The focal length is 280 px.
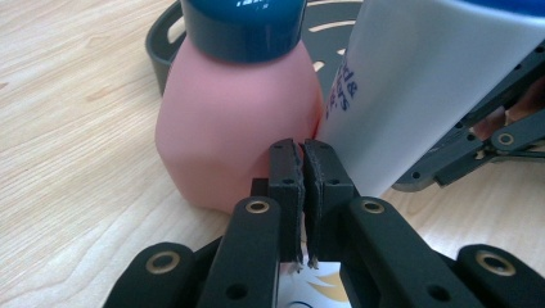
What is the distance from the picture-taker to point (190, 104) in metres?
0.093

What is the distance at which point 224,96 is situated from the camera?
90 millimetres

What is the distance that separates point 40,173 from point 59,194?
21mm

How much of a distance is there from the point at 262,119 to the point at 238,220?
0.041 meters

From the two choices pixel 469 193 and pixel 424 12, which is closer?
pixel 424 12

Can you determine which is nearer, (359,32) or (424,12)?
(424,12)

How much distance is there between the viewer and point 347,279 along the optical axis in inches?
2.83

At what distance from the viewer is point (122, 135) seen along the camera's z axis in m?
0.196

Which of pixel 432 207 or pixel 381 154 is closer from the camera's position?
pixel 381 154

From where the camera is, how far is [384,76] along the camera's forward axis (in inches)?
3.20

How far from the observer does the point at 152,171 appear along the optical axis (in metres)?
0.183

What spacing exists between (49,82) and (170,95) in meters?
0.184

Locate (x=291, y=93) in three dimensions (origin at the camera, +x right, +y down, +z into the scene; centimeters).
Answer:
(0.6, -2.2, 9.8)

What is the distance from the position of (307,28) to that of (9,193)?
26.9 centimetres

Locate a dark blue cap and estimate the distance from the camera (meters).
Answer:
(244,31), 0.077 meters

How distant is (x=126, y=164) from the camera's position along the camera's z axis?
0.184 metres

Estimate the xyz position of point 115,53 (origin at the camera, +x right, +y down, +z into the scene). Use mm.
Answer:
(-135, -87, 237)

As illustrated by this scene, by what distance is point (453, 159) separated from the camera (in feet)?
0.390
